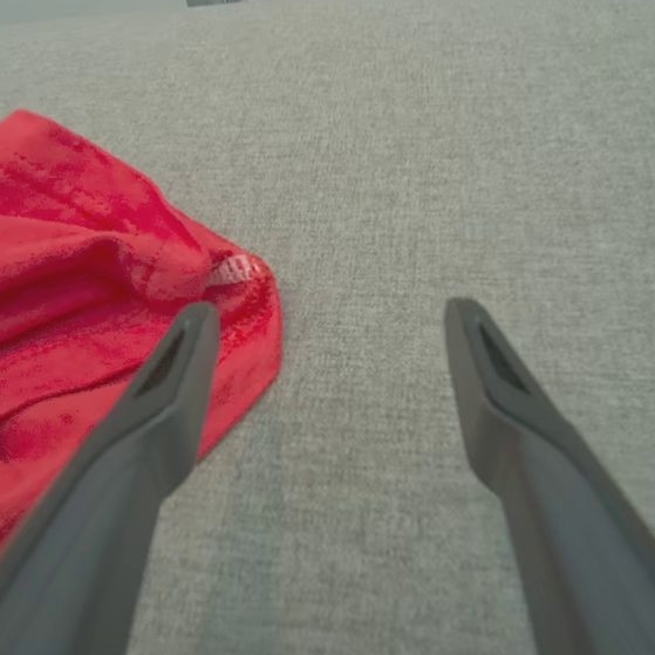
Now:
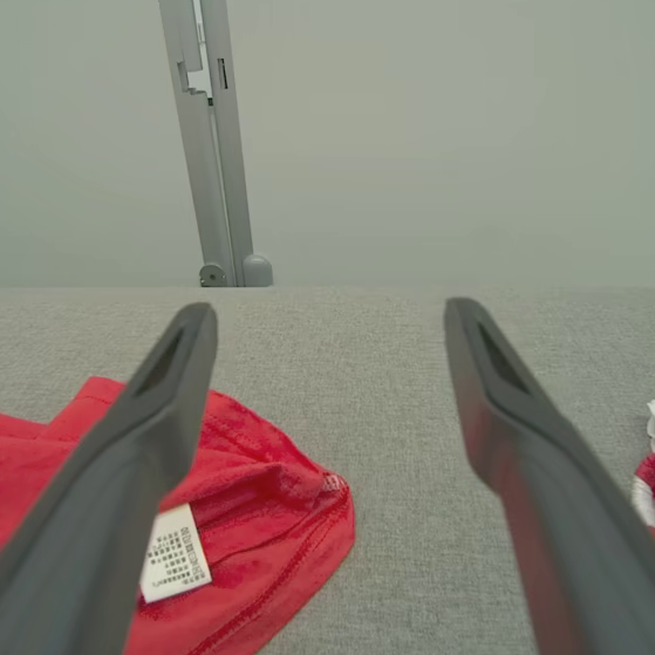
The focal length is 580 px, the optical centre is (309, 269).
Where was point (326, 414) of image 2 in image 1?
[269, 159]
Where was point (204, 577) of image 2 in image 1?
out of view
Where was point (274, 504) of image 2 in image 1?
[138, 309]
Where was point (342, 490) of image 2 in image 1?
[257, 282]
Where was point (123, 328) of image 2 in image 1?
[6, 64]
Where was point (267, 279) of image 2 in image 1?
hidden
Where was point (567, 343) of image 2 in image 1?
out of view
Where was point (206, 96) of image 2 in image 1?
out of view
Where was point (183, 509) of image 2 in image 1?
out of view
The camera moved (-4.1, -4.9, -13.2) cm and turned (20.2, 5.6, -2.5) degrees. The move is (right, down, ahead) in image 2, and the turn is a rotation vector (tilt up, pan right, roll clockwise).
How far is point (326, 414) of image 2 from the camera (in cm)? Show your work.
Match in image 1: (269, 159)
Lens distortion: small
With the camera's turn undone = (269, 159) rotated by (-20.2, -5.6, 2.5) degrees = (212, 363)
Shift in x = 212 − 326 = -114 px
Pixels from centre = 212 − 309 = -97 px
Depth = (focal length × move right − pixels from centre × move ahead) / shift = (580 × (-4.1) − (-97) × (-13.2)) / (-114) = (-2378 − 1280.4) / (-114) = -3658.4 / (-114) = 32.1 cm
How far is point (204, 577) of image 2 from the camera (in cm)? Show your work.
Match in image 1: out of view, so can't triangulate
Estimated depth ≈ 22.1 cm
